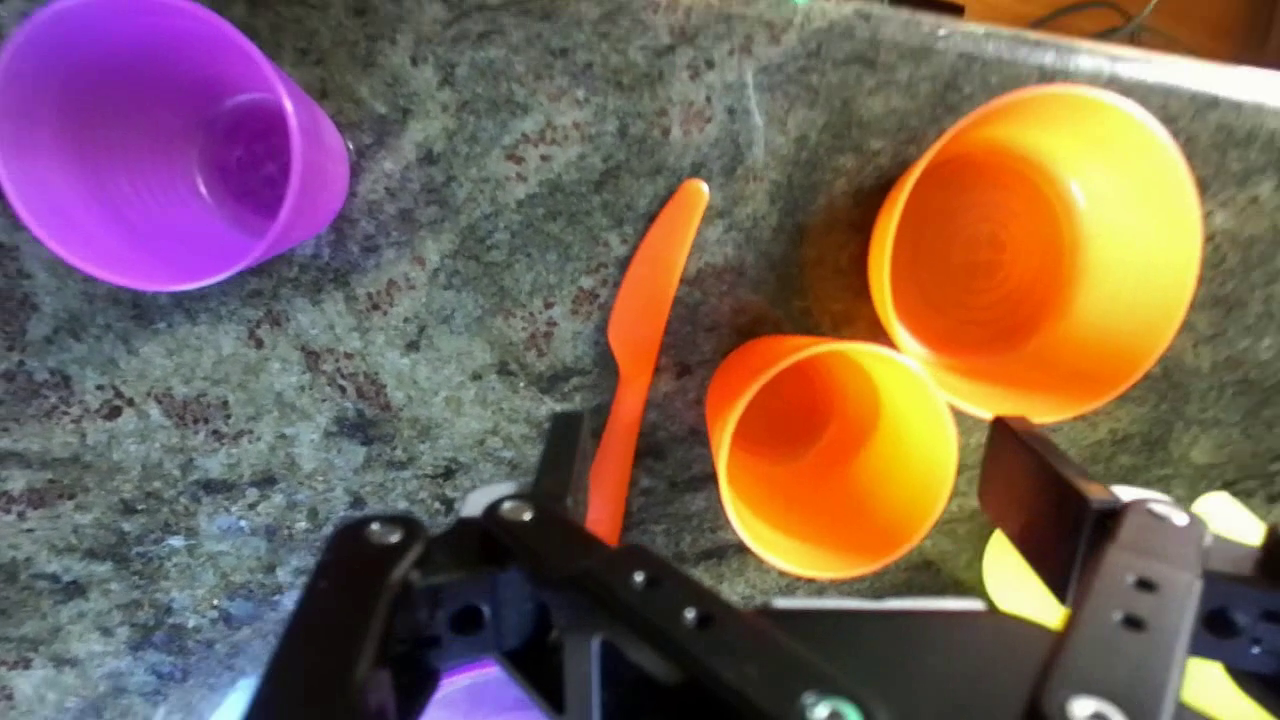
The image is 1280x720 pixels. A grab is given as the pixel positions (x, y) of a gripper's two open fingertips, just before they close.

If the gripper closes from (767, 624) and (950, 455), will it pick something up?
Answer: No

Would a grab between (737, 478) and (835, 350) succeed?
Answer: No

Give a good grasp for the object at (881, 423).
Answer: [[707, 498], [865, 329]]

